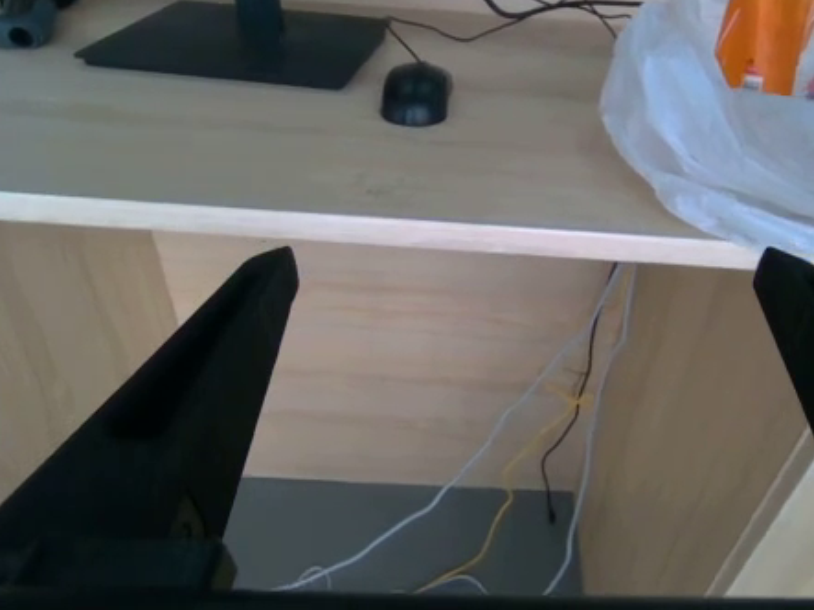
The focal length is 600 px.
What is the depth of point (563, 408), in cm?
107.9
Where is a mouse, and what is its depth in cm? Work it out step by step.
Location: (416, 96)
Endpoints: (383, 94), (449, 94)
Size in pixels = 449 - 383 = 66 px
Actual size ≈ 5.0 cm
Depth = focal length * actual size / size in pixels = 600 * 5.0 / 66 = 45.5 cm
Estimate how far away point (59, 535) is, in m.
0.065
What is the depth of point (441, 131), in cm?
44.6
